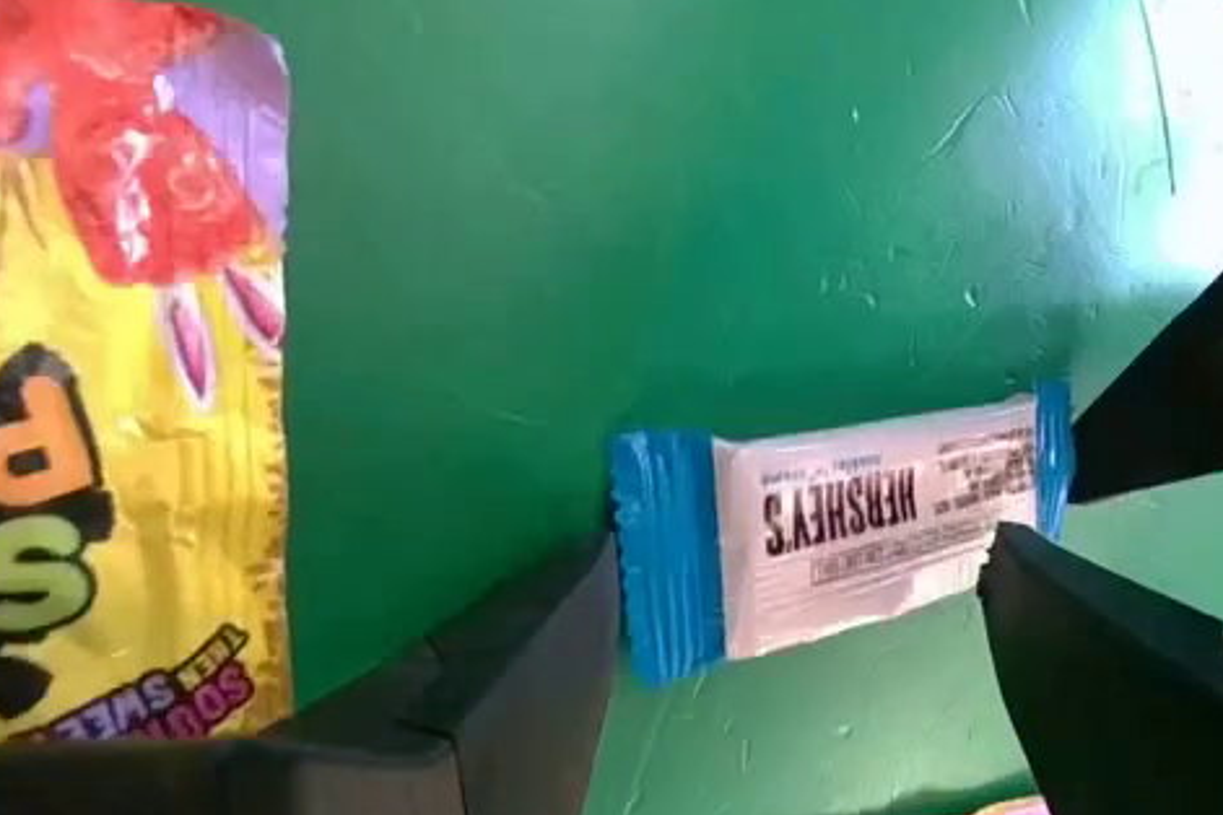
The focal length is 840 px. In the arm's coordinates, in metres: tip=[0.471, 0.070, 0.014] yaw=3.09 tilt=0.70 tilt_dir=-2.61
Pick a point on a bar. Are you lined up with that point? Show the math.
Bar: at (845, 538)
Spot straight below the gripper: (758, 551)
Gap right in the picture ≈ 0.015 m
Gap up in the picture ≈ 0.001 m
Picture right, in the arm's axes = (cos(yaw), sin(yaw)) = (cos(3.09), sin(3.09)) = (-0.999, 0.052)
Picture up, in the arm's axes = (-sin(yaw), cos(yaw)) = (-0.052, -0.999)
Move = gap right × picture right + gap up × picture up = 0.015 × (-0.999, 0.052) + 0.001 × (-0.052, -0.999) = (-0.015, 0.000) m
Goal = tip + move = (0.471, 0.070) + (-0.015, 0.000) = (0.456, 0.070) m
Distance to move = √((-0.015)² + 0.000²) = 0.015 m
Lined up (within 0.02 m)? 0.015 < 0.02, so yes
